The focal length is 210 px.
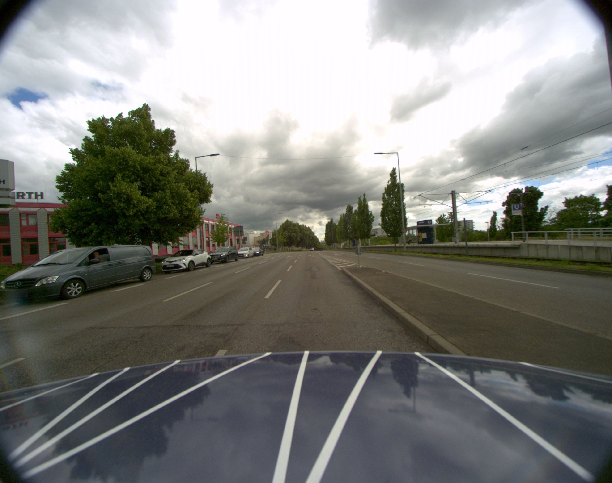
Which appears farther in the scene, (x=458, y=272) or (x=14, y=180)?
(x=14, y=180)

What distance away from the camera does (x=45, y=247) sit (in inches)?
991

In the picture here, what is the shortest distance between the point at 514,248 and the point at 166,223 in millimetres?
27341

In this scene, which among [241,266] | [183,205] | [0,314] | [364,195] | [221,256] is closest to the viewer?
[0,314]

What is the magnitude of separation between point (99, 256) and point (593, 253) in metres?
25.7

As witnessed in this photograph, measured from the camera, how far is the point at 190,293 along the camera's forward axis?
25.5 feet

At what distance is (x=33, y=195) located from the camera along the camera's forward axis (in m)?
25.6

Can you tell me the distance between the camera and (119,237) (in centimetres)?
1420

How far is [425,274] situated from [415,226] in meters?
23.3

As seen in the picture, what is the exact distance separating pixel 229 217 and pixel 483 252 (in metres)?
51.5

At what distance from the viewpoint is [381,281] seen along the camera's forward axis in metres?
8.07

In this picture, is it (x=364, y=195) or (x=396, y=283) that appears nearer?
(x=396, y=283)

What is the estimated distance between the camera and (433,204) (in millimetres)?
25893

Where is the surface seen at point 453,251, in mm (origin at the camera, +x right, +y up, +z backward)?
(16326, -854, -23939)

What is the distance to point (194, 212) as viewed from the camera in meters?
16.1

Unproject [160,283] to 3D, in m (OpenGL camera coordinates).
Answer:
(-7.03, -1.89, -10.32)

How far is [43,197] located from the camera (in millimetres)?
25828

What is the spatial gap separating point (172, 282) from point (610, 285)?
16.7m

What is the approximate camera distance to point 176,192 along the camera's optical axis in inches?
577

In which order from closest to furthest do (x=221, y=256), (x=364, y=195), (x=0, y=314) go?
1. (x=0, y=314)
2. (x=221, y=256)
3. (x=364, y=195)

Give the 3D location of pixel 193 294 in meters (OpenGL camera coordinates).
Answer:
(-4.05, -1.79, -7.62)

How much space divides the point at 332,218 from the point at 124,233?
65725 millimetres

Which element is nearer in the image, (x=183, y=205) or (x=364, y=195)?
(x=183, y=205)
